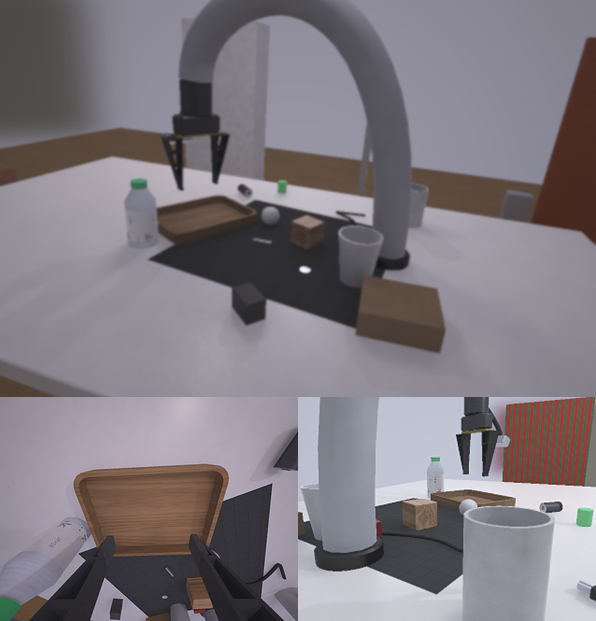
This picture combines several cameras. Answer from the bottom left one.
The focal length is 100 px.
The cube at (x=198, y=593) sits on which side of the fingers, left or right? Right, judging by the image.
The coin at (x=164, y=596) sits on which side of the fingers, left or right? Right, judging by the image.
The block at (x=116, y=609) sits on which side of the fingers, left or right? Left, judging by the image.
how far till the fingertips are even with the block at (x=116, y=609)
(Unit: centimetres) About 5.2 centimetres along the axis.
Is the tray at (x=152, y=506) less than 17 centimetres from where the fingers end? Yes
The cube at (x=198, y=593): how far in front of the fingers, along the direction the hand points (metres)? About 0.042 metres.
